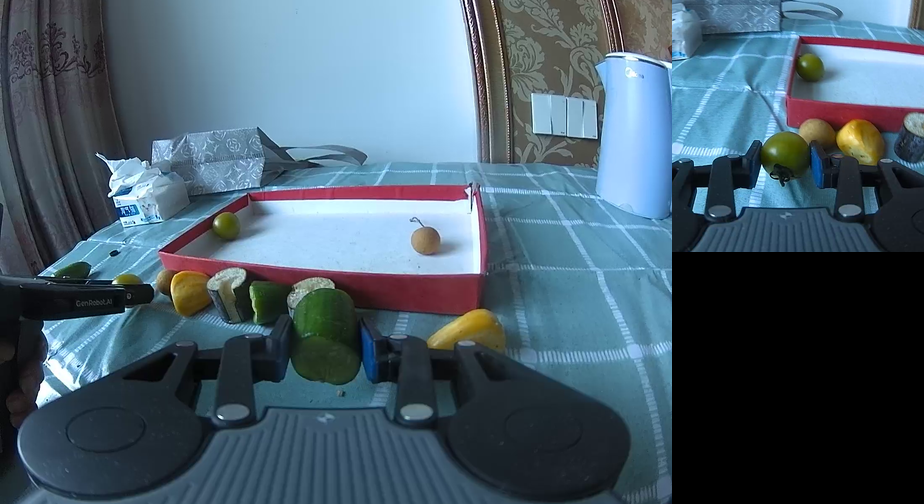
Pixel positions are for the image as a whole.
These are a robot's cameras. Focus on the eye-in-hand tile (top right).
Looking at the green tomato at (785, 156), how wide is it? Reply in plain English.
The width of the green tomato at (785, 156) is 3.1 centimeters.

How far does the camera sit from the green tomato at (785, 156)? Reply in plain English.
The green tomato at (785, 156) has a depth from the camera of 12.6 centimeters.

